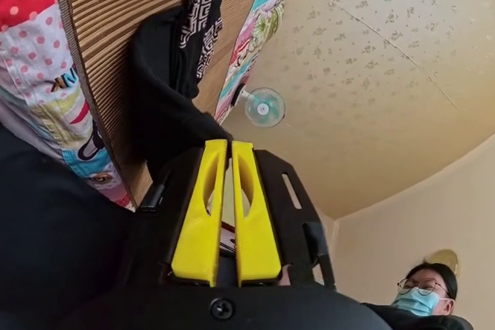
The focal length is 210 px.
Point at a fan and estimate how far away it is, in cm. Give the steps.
Position in the image: (262, 107)
Endpoints: (244, 110), (284, 105)
Size in pixels = √((284 - 244)² + (110 - 105)²) = 40 px
Actual size ≈ 35.1 cm
Depth = focal length · actual size / size in pixels = 210 · 35.1 / 40 = 184.3 cm
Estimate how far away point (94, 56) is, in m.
0.24
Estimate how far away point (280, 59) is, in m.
1.70
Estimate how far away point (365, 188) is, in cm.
254.1
